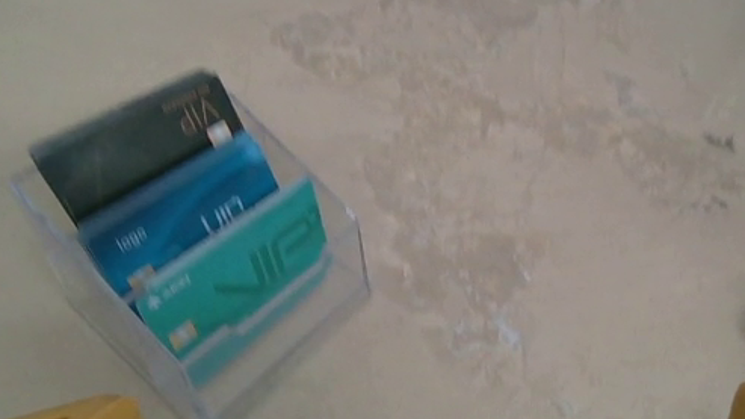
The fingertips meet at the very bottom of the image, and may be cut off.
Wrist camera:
**Question:** how far to the dark VIP card located at (92, 164) from the fingertips
I need it in millimetres.
**Answer:** 204 millimeters

